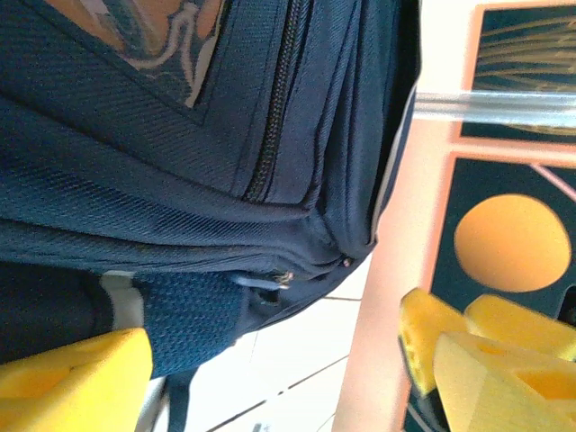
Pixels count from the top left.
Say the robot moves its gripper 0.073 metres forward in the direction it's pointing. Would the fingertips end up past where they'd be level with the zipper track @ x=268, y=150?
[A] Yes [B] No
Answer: [A] Yes
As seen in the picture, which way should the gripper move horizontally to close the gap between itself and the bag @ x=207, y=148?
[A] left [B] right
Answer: [A] left
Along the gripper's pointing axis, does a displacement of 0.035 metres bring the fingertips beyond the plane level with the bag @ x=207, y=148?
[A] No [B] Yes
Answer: [B] Yes
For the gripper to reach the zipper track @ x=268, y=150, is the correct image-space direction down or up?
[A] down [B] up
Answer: [B] up
